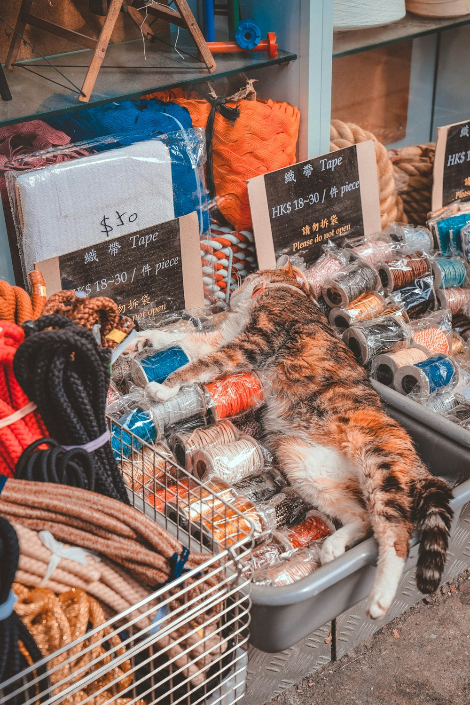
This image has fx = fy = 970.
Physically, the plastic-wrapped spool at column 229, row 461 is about 0.09 m in length.
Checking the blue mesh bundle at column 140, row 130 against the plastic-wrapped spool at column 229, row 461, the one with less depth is the plastic-wrapped spool.
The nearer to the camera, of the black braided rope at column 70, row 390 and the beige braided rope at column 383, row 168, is the black braided rope.
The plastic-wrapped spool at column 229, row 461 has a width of 0.05 m.
